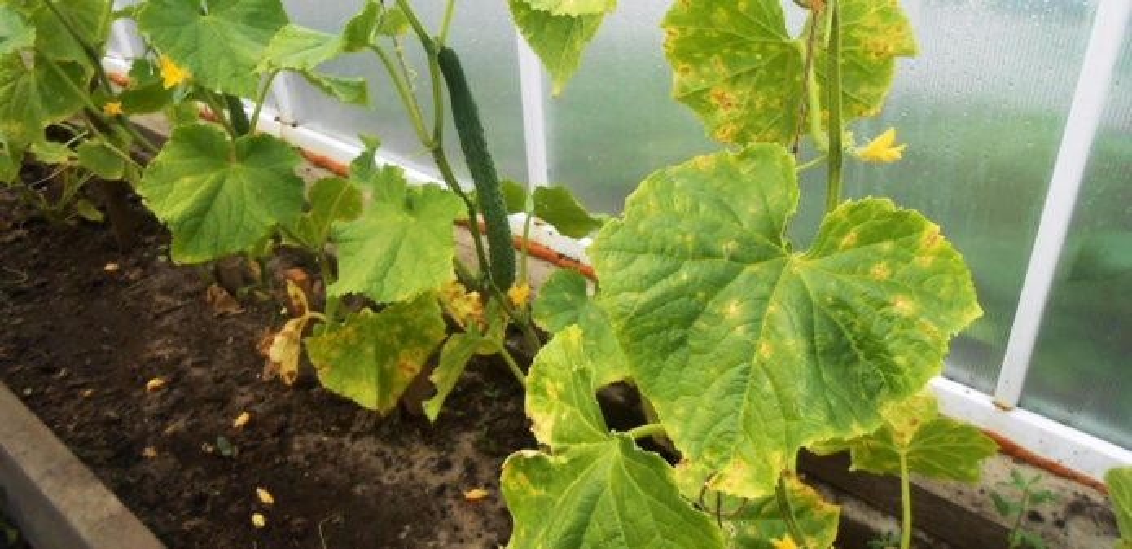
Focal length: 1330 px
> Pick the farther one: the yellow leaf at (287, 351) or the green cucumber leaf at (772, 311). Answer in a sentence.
The yellow leaf lies farther out.
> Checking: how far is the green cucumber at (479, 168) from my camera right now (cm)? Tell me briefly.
Depth: 120.1 centimeters.
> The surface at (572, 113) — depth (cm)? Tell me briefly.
About 155.7 centimeters.
